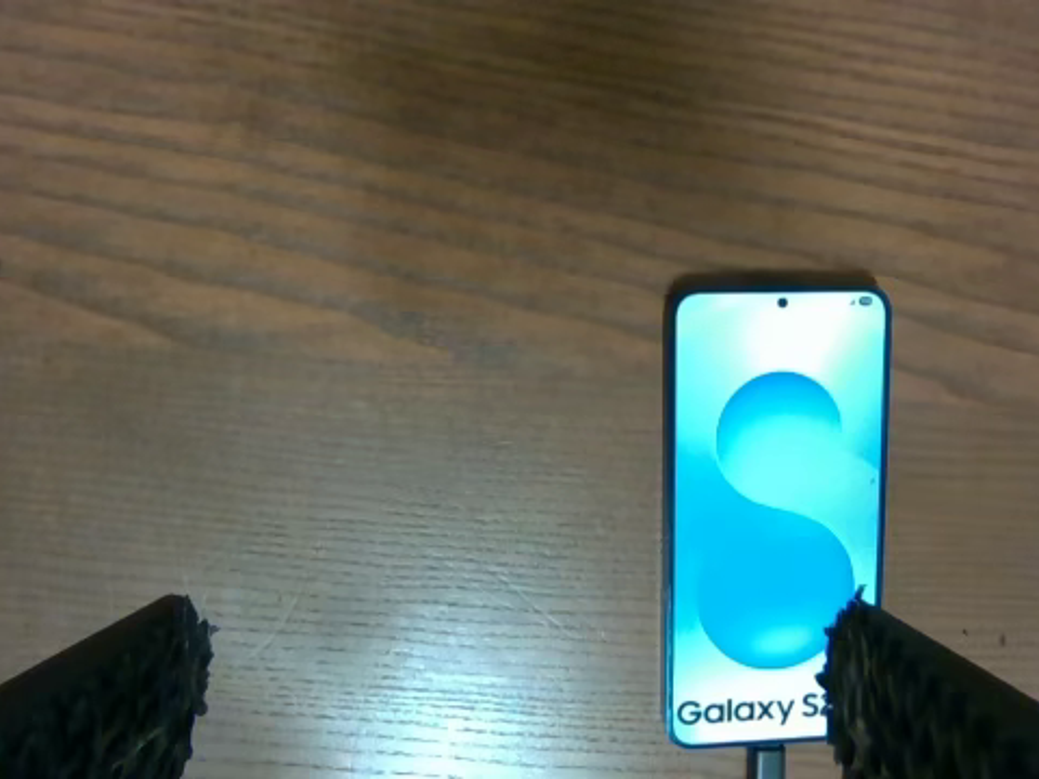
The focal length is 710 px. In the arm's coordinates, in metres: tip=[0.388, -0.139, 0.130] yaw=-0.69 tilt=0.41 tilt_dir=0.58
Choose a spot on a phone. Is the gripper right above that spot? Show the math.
Phone: pixel (780, 342)
Spot straight below the gripper: (465, 467)
Offset right in the picture: about 0.101 m
Offset up in the picture: about 0.042 m
Picture right, in the arm's axes = (cos(yaw), sin(yaw)) = (cos(-0.69), sin(-0.69)) = (0.771, -0.637)
Picture up, in the arm's axes = (-sin(yaw), cos(yaw)) = (0.637, 0.771)
Move = offset right * picture right + offset up * picture up = 0.101 * (0.771, -0.637) + 0.042 * (0.637, 0.771) = (0.105, -0.032) m
Goal = tip + move = (0.388, -0.139) + (0.105, -0.032) = (0.493, -0.171) m
Length of the move = sqrt(0.105^2 + (-0.032)^2) = 0.110 m
Lined up (within 0.02 m)? 0.110 >= 0.02, so no
